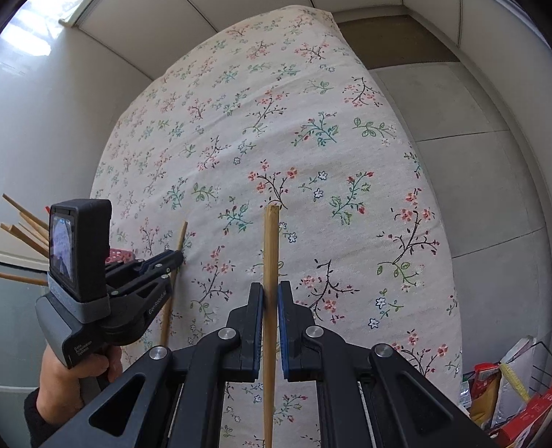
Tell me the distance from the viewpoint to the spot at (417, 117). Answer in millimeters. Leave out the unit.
479

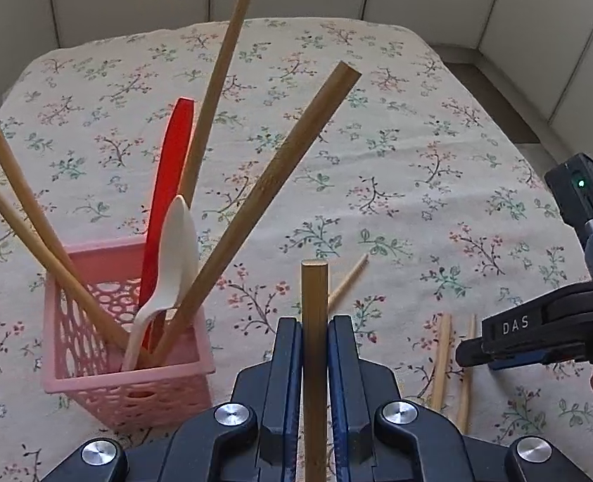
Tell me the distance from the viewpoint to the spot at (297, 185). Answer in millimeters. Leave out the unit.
394

